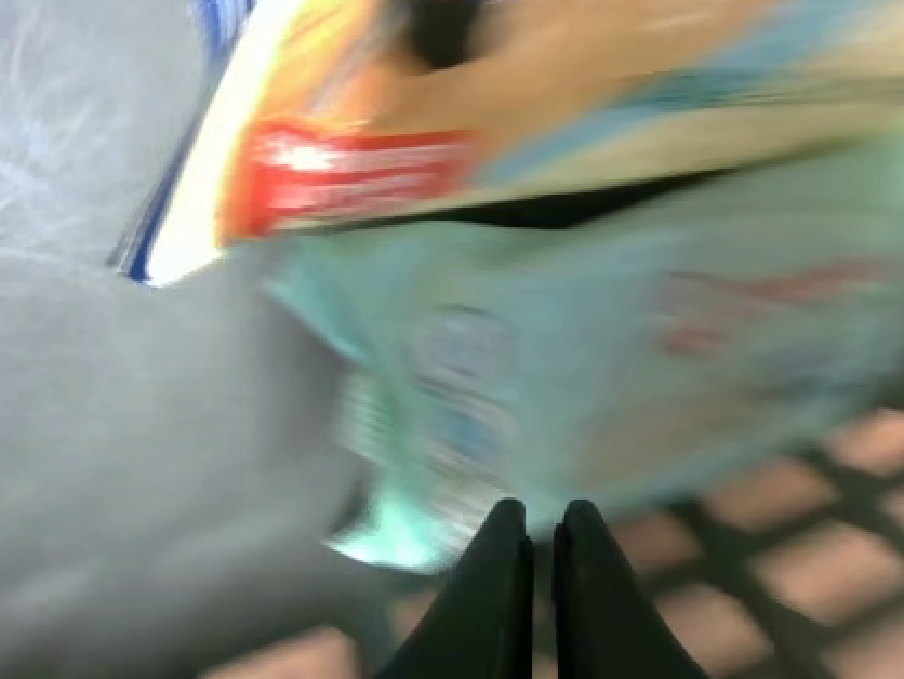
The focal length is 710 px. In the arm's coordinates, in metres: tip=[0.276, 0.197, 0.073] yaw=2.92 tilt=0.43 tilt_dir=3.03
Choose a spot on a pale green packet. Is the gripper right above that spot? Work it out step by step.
Pale green packet: pixel (548, 405)
Going straight down, the gripper lands at: (455, 416)
Gap right in the picture: about 0.016 m
Gap up in the picture: about 0.001 m
Picture right, in the arm's axes = (cos(yaw), sin(yaw)) = (cos(2.92), sin(2.92)) = (-0.976, 0.220)
Picture up, in the arm's axes = (-sin(yaw), cos(yaw)) = (-0.220, -0.976)
Move = gap right * picture right + gap up * picture up = 0.016 * (-0.976, 0.220) + 0.001 * (-0.220, -0.976) = (-0.016, 0.003) m
Goal = tip + move = (0.276, 0.197) + (-0.016, 0.003) = (0.260, 0.200) m
Length of the move = sqrt((-0.016)^2 + 0.003^2) = 0.016 m
Lined up (within 0.02 m)? 0.016 < 0.02, so yes
